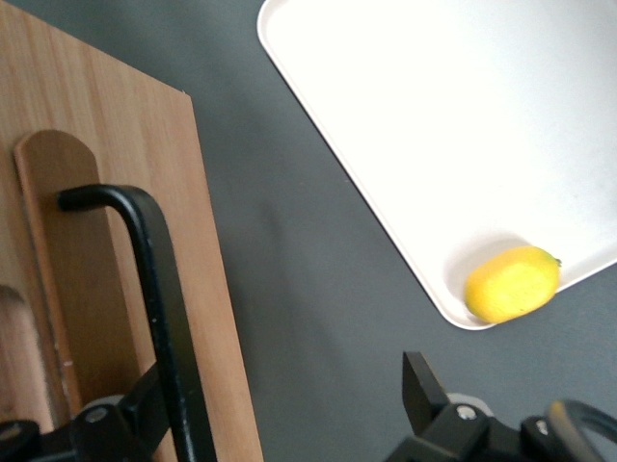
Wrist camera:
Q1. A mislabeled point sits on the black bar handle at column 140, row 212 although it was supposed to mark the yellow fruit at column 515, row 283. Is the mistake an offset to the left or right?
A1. left

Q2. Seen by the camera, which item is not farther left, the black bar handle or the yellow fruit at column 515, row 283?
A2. the yellow fruit

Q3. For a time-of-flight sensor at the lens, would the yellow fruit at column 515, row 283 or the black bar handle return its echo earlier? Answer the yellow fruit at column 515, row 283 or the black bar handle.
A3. the black bar handle

